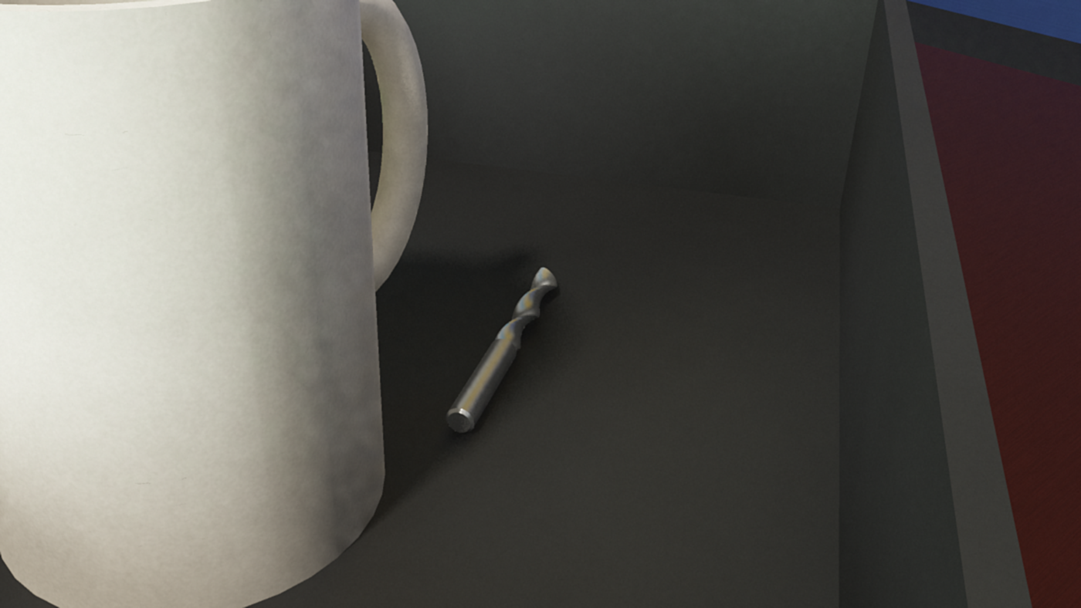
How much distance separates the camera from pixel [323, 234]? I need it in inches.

Roughly 6.9 inches

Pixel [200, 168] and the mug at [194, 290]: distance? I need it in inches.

Roughly 0.8 inches

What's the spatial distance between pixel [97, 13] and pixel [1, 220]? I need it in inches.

Roughly 1.4 inches

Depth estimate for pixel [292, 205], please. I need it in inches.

Roughly 6.5 inches

